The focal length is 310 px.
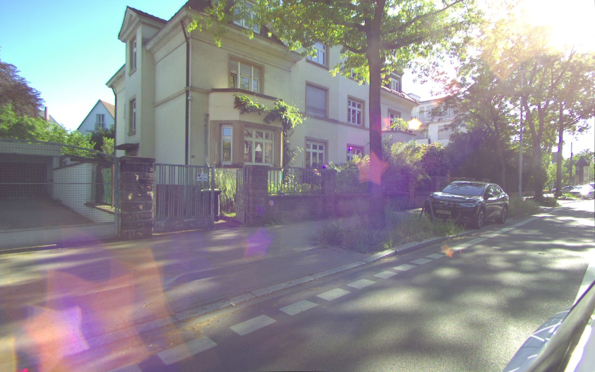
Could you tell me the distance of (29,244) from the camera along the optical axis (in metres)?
5.88

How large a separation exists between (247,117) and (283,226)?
621cm

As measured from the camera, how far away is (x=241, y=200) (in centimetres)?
980

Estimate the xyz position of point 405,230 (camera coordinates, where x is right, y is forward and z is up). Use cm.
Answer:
(293, 807, -122)

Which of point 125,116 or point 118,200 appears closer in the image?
point 118,200

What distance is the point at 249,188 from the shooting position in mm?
9338

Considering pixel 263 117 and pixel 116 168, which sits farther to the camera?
pixel 263 117

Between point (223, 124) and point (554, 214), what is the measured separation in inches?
653

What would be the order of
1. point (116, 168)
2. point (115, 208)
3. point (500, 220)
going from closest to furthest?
point (116, 168), point (115, 208), point (500, 220)

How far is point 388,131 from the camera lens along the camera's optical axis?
2308cm

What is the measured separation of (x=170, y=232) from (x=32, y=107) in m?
43.4

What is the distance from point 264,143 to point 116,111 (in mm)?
13745

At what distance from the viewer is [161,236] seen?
7292 millimetres

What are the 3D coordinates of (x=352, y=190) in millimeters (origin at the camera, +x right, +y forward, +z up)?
(2496, 13045, -343)

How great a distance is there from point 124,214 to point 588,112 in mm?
39525

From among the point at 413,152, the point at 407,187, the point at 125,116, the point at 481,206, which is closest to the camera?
the point at 481,206

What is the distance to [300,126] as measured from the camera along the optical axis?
57.7 ft

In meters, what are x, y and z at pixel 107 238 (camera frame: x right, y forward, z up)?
(-4.16, 6.87, -1.20)

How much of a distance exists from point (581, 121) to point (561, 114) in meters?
2.07

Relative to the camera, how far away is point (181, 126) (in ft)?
45.0

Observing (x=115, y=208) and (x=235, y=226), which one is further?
(x=235, y=226)

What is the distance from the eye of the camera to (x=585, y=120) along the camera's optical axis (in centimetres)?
3005

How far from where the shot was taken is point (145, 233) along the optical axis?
7.11 metres
